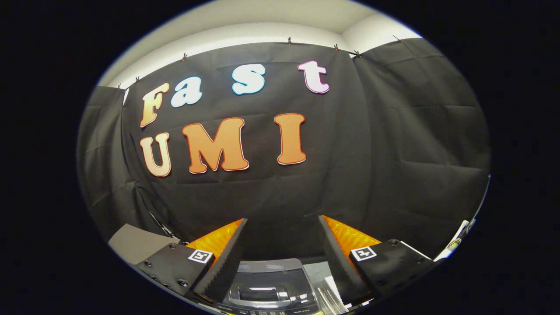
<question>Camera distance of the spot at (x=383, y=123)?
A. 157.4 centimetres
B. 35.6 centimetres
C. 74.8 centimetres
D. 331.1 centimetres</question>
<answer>C</answer>
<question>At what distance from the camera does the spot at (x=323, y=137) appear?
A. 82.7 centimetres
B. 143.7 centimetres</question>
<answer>A</answer>
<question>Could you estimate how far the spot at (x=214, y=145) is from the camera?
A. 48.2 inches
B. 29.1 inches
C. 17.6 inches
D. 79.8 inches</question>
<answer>B</answer>
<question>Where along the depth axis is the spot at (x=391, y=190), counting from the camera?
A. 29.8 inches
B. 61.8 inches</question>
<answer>A</answer>
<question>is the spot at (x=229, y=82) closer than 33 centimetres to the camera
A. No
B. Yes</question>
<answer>A</answer>
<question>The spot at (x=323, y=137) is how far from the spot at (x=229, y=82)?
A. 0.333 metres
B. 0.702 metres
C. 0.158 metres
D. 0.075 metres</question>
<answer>B</answer>
